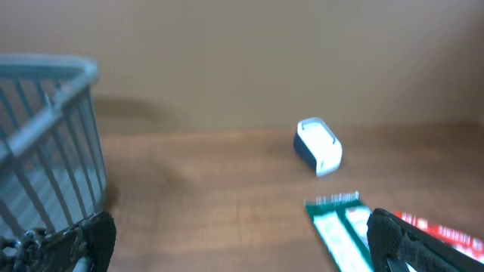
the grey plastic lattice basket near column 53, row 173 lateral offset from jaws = Left: 10.0 inches
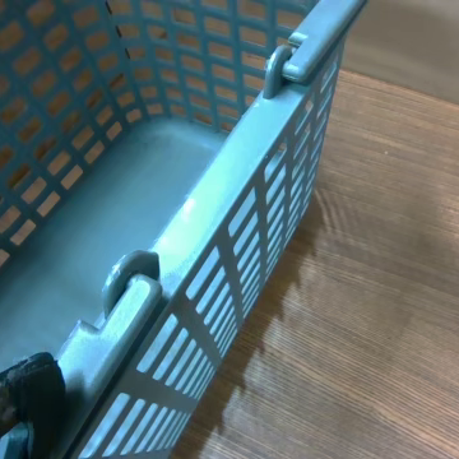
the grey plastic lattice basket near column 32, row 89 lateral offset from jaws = Left: 8.5 inches
